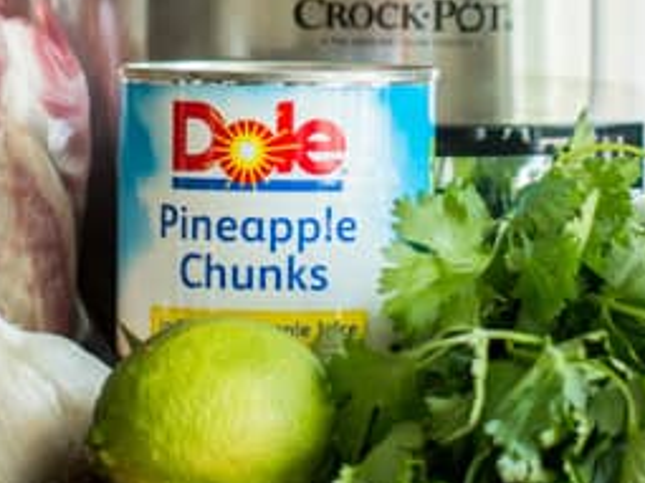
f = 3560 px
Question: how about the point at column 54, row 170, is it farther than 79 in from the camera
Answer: Nope

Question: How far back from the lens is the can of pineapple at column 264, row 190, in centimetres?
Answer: 97 cm

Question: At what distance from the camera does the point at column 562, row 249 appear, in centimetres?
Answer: 94 cm

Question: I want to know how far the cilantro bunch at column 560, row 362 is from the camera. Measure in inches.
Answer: 36 in

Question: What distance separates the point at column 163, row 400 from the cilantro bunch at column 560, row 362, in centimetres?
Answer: 10 cm

